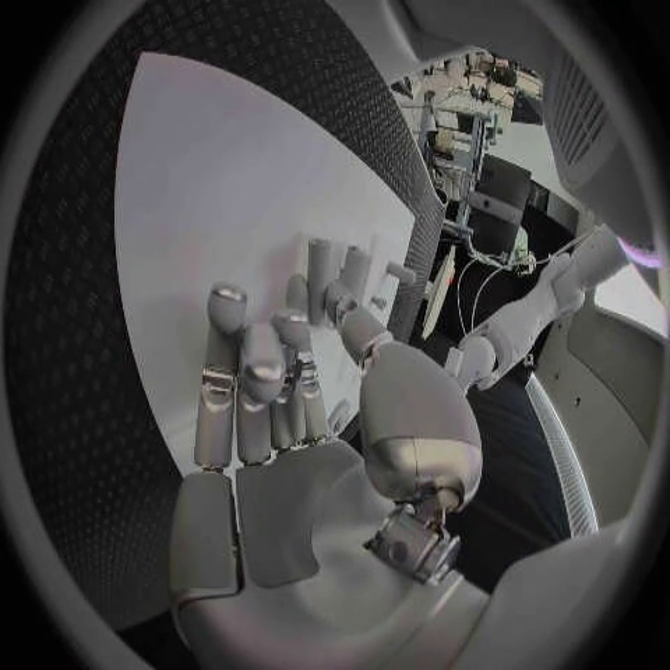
**Question:** What is the distance between the camera and pixel (436, 224)? Answer in a sentence.
**Answer:** Measured from the camera, pixel (436, 224) is 48 cm away.

**Question:** Determine the distance from pixel (292, 151) to pixel (189, 304). Answer in a sentence.
**Answer:** The Euclidean distance from pixel (292, 151) to pixel (189, 304) measures 10 cm.

**Question:** Need depth of pixel (419, 261) from the camera. Answer in a sentence.
**Answer:** Pixel (419, 261) lies at roughly 44 cm from the camera.

**Question:** Distance of pixel (292, 151) from the lens? Answer in a sentence.
**Answer:** Pixel (292, 151) appears at a camera distance of 10 cm.

**Question:** pixel (187, 270) or pixel (182, 426) nearer to camera
Answer in a sentence.
**Answer:** Of pixel (182, 426) and pixel (187, 270), the one nearer the lens is pixel (187, 270).

